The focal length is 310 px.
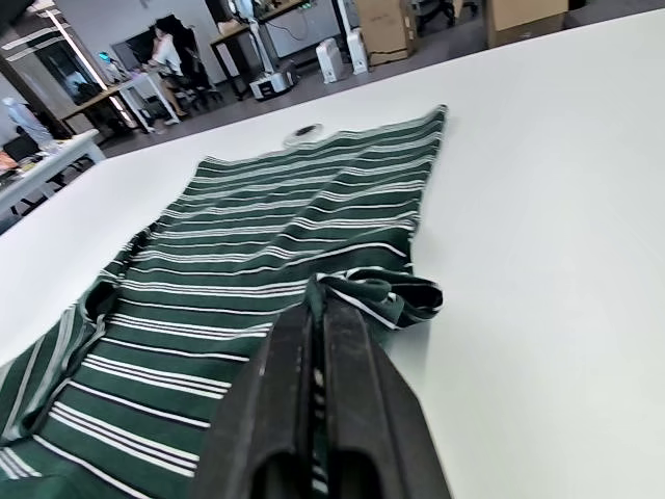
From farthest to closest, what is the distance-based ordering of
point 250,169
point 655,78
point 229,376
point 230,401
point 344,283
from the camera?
1. point 250,169
2. point 655,78
3. point 229,376
4. point 344,283
5. point 230,401

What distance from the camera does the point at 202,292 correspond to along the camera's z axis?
0.242m

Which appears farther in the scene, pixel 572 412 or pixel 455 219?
pixel 455 219

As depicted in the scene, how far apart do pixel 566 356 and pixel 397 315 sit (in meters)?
0.083

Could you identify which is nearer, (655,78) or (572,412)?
(572,412)

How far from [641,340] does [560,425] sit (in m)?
0.053

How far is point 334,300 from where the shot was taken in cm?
9.2

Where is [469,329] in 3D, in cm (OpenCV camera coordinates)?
(7.0, 3.0, 16.0)

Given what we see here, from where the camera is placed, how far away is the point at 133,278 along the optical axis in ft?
0.968

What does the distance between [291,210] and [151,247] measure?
0.526 feet

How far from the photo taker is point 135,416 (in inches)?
7.18

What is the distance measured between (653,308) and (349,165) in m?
0.245

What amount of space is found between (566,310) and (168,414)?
0.213 metres

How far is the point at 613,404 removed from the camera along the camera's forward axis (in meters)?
0.121

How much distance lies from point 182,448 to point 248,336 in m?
0.063

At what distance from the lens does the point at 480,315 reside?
0.163 meters

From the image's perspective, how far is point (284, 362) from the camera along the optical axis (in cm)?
6.8

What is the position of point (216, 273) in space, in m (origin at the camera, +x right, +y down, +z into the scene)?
(-0.092, 0.004, 0.254)

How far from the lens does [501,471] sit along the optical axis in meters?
0.119

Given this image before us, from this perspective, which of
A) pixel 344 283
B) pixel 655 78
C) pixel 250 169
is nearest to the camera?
pixel 344 283

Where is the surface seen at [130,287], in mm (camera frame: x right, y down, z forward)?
(-181, 16, 286)

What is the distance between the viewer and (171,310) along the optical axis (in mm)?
241
